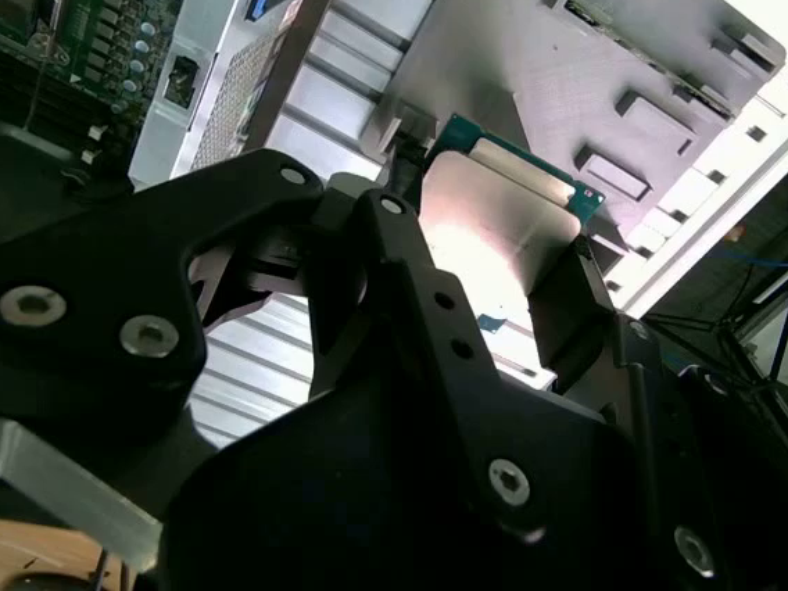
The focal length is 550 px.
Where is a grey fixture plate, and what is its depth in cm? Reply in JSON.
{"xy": [505, 60], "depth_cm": 36.2}
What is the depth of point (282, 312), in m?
0.49
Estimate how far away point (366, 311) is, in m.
0.10
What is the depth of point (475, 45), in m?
0.36
